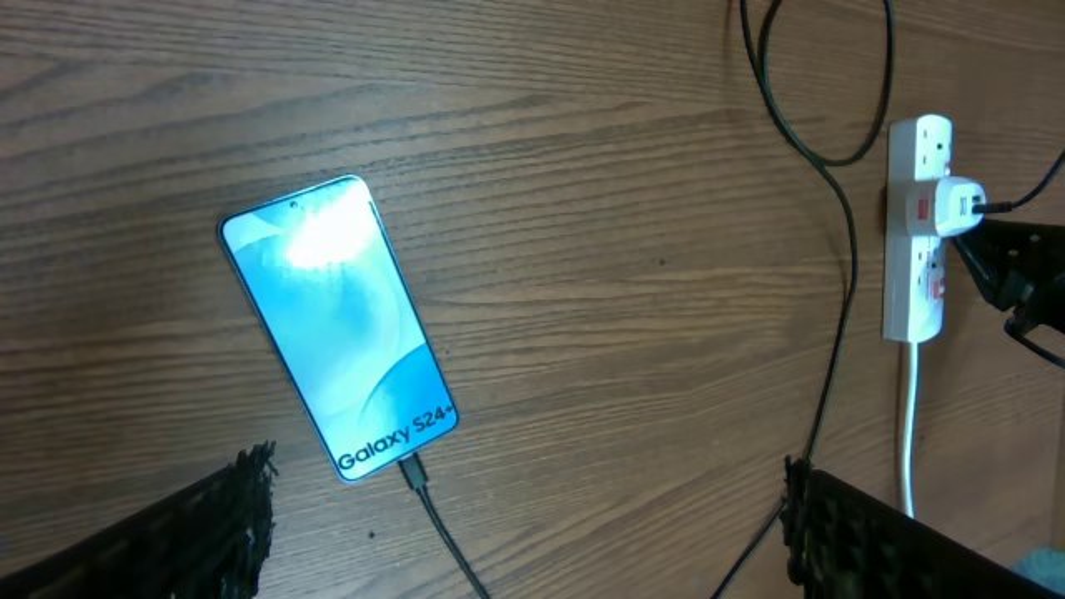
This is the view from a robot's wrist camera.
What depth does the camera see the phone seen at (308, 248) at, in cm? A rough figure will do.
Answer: The depth is 28 cm.
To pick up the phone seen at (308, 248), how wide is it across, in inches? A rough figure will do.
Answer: Just about 3 in.
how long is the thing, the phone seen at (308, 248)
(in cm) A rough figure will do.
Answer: Best guess, 16 cm.
